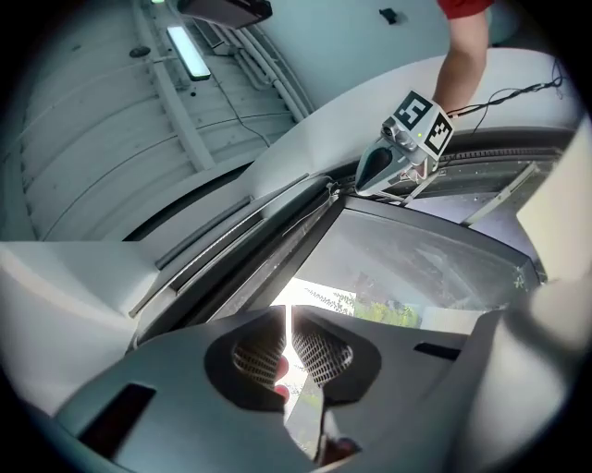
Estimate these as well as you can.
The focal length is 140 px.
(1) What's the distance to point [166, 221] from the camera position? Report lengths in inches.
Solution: about 25.4 inches
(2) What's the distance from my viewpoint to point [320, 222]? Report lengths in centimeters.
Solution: about 38.5 centimeters
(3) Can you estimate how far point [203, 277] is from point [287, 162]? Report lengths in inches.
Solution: about 23.8 inches
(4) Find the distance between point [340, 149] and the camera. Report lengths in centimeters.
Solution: about 44.5 centimeters
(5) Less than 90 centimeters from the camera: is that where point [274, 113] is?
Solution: no
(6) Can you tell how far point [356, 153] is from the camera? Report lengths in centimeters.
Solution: about 42.3 centimeters
